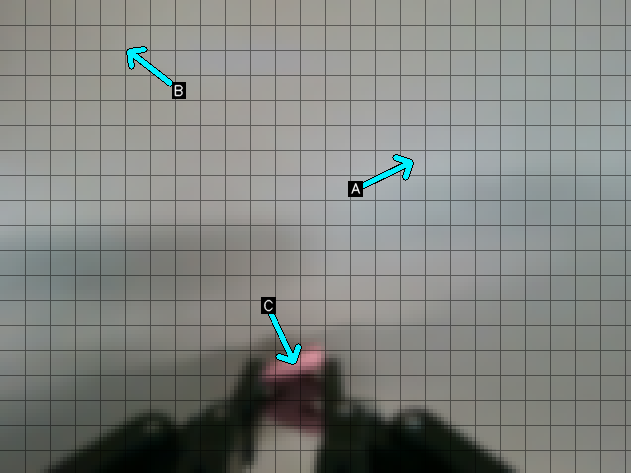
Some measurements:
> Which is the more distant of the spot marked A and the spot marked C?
the spot marked A
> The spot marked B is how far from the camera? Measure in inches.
6.7 inches
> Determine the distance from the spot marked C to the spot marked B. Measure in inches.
6.1 inches
